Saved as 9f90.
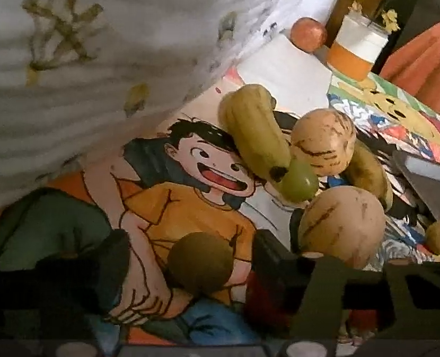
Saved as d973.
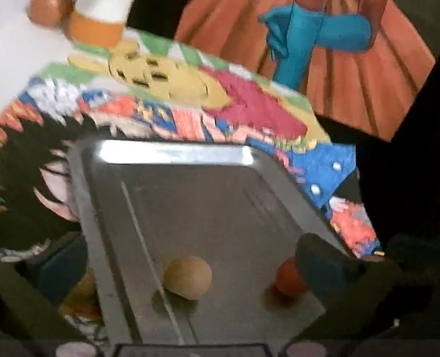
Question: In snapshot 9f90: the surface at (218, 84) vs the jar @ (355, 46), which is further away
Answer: The jar @ (355, 46) is farther.

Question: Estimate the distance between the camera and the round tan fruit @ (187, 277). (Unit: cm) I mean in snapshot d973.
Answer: Close to 22 cm.

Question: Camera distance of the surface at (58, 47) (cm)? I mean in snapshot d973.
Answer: Roughly 47 cm.

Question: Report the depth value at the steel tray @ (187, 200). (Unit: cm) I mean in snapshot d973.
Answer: Its depth is about 31 cm.

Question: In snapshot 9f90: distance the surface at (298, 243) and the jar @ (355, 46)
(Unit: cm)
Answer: Close to 46 cm.

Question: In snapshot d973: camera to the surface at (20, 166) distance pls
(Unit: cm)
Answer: Its depth is about 27 cm.

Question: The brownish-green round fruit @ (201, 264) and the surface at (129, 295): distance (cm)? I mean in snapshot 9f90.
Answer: It comes to 3 cm.

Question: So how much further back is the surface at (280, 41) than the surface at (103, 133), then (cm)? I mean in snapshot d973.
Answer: 45 cm more distance.

